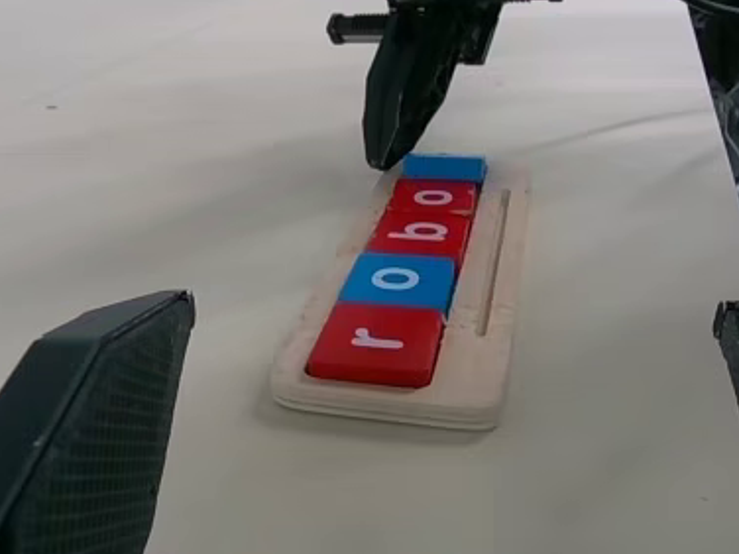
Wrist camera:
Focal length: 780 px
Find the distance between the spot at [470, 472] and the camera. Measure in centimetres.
18.5 cm
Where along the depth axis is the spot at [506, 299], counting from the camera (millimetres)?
230 mm
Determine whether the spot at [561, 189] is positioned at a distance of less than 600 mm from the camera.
yes
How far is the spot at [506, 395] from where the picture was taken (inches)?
7.7 in
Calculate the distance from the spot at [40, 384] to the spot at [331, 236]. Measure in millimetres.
225 mm
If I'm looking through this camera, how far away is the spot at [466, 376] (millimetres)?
197 mm
